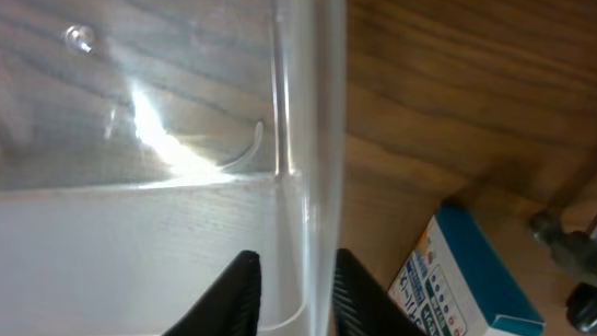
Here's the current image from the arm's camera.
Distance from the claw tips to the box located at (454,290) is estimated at 4.4 in.
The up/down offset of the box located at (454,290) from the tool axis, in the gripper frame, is 2.4 in down.
